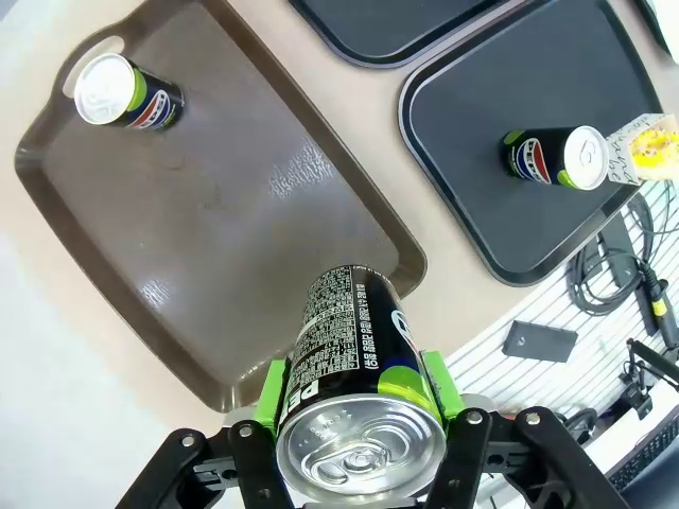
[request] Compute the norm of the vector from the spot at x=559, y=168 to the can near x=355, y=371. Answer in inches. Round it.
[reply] 10 inches
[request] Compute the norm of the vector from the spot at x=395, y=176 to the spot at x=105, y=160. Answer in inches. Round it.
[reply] 12 inches
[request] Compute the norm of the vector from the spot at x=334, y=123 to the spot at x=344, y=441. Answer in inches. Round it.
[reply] 12 inches
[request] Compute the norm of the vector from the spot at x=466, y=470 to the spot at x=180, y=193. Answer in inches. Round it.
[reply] 14 inches
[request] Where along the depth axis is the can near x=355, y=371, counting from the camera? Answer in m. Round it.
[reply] 0.11 metres
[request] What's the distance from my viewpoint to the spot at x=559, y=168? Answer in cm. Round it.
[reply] 27 centimetres
